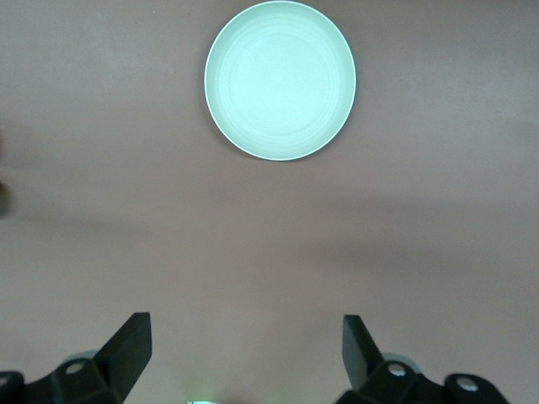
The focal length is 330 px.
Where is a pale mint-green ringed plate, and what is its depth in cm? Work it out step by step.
Position in the image: (280, 76)
Opposite edges: (205, 80), (355, 80)
Size in the image = 355 - 205 = 150 px
Physical size ≈ 22.4 cm
Depth = focal length * physical size / size in the image = 330 * 22.4 / 150 = 49.3 cm
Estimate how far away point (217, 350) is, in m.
0.63
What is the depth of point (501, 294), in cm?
60.4
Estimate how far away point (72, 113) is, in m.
0.51
